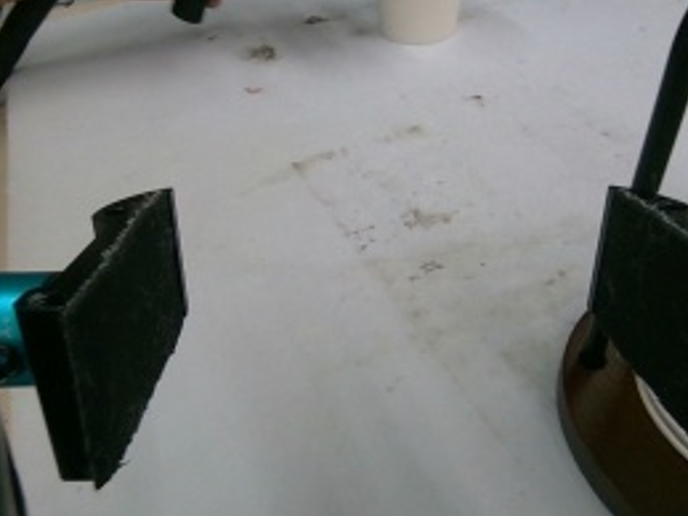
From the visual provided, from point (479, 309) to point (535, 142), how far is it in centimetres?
12.4

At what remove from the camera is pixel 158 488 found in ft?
0.565

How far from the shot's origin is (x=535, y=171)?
0.912 feet

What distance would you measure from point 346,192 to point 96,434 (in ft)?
0.679

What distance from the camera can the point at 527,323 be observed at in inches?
8.27

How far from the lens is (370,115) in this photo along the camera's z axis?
32.8 cm

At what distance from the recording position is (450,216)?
10.12 inches

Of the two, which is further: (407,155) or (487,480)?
(407,155)

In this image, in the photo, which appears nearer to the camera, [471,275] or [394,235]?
[471,275]

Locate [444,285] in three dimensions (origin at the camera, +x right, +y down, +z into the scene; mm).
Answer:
(39, 11, 226)

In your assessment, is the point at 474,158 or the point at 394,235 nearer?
the point at 394,235

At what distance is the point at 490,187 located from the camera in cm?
27.2

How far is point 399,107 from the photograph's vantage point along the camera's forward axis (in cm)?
33.3

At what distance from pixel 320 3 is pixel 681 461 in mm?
420

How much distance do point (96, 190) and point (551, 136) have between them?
0.236 metres

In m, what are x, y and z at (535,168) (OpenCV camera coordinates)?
(0.093, -0.043, 0.281)

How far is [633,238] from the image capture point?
106 mm

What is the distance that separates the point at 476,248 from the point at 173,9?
28.9 centimetres

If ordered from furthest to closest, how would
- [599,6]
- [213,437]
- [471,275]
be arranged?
[599,6]
[471,275]
[213,437]

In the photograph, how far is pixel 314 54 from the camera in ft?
1.294

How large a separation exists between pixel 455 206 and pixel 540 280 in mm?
56

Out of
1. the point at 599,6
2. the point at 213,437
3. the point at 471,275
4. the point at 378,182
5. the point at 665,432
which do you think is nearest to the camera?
the point at 665,432

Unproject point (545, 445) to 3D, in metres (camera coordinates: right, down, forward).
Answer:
(0.061, 0.057, 0.175)
